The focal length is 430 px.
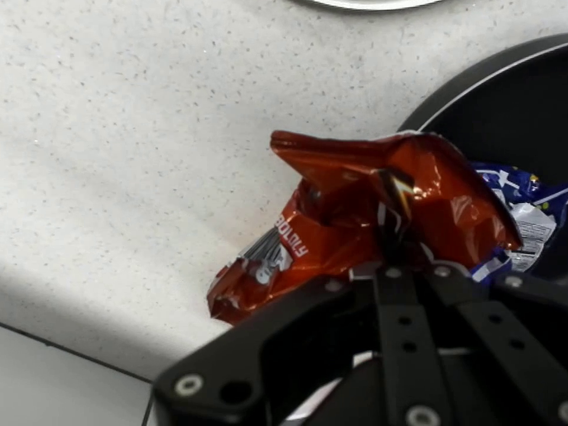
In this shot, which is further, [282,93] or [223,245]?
[223,245]

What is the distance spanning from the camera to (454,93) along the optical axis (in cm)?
24.5

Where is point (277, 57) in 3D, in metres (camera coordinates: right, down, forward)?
(-0.004, -0.103, 0.287)

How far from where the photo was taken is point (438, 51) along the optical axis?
0.280 metres

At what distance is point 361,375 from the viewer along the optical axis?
87 millimetres

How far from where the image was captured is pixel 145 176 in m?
0.342

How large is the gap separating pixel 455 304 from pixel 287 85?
0.741ft

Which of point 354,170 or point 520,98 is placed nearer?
point 354,170

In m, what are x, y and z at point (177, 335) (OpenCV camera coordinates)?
(-0.108, 0.125, 0.450)

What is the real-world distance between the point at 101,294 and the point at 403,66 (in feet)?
1.092

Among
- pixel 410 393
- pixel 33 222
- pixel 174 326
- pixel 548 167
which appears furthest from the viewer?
pixel 174 326

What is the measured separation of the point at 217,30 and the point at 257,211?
14.3 cm

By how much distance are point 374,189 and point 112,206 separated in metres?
0.272

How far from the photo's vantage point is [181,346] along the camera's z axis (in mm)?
460

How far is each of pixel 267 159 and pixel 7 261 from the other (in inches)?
9.86

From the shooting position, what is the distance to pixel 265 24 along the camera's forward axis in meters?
0.275

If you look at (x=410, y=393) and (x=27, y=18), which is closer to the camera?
(x=410, y=393)

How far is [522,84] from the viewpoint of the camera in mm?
286

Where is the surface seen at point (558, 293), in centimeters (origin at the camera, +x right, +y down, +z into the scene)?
(7.2, 2.1, 10.9)

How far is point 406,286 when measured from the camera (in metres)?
0.115

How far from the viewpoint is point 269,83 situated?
0.974ft

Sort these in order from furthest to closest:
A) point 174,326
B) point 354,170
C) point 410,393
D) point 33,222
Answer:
point 174,326, point 33,222, point 354,170, point 410,393

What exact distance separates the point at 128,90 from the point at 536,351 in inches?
11.51
